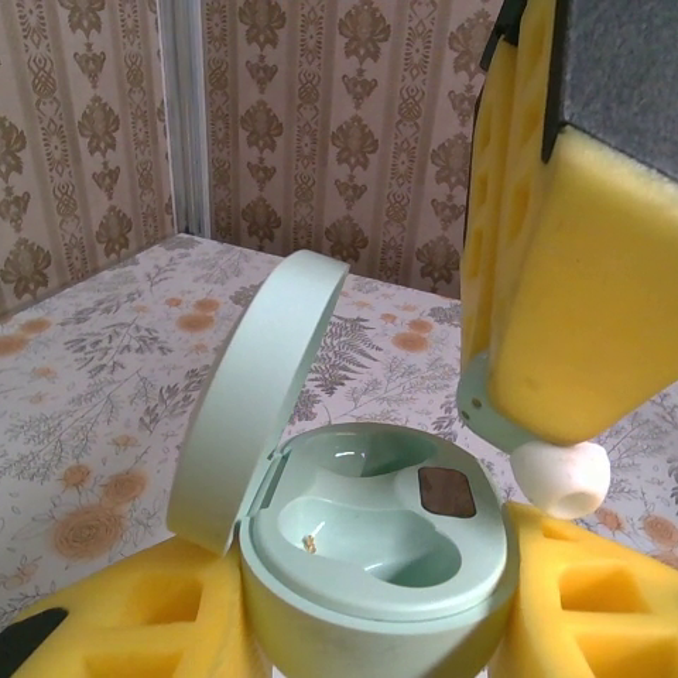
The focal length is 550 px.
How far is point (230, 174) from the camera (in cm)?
83.0
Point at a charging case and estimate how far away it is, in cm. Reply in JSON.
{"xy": [379, 547], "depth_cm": 7.5}
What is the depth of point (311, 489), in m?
0.082
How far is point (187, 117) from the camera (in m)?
0.787
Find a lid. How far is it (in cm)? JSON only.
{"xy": [240, 417], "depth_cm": 6.4}
